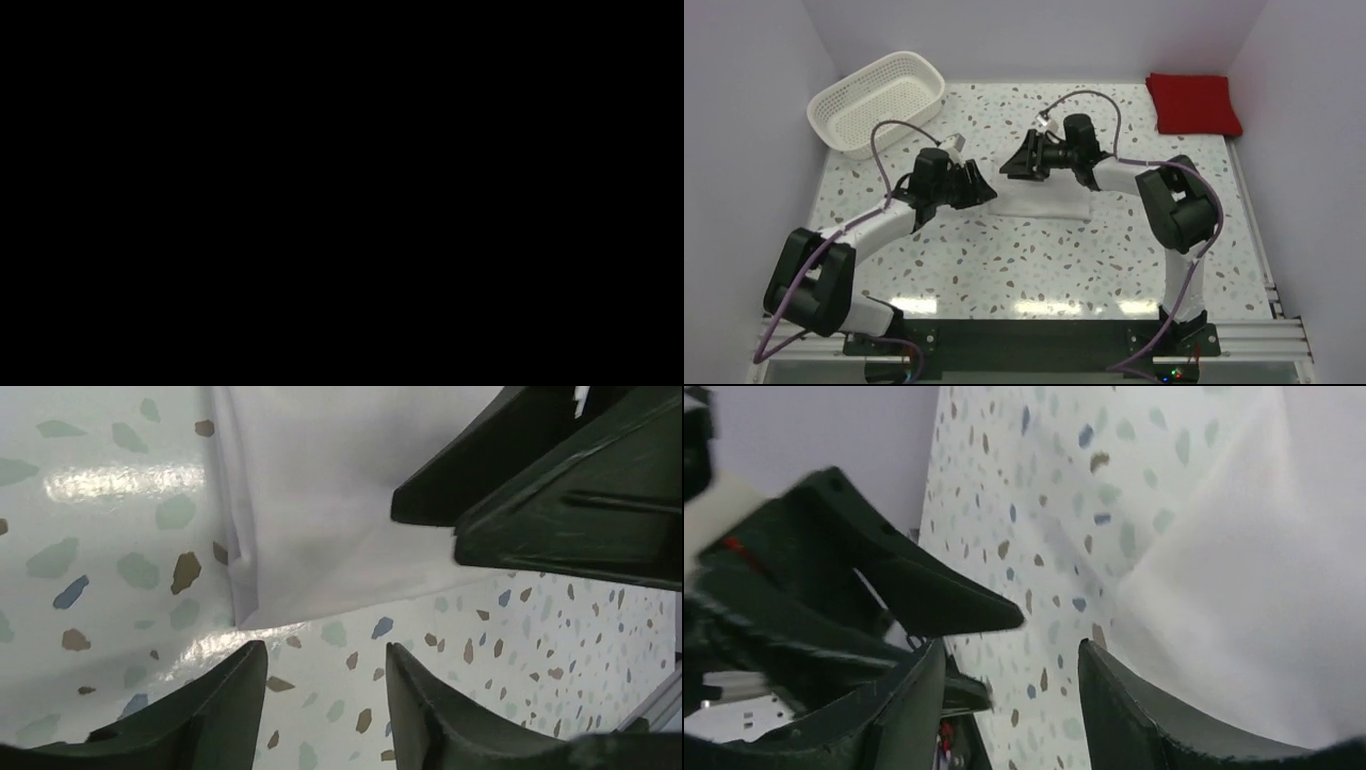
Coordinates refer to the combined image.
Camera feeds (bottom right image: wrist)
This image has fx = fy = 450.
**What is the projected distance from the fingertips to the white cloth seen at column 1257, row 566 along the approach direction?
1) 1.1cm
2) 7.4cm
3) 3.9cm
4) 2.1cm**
3

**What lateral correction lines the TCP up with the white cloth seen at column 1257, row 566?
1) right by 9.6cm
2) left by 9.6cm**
1

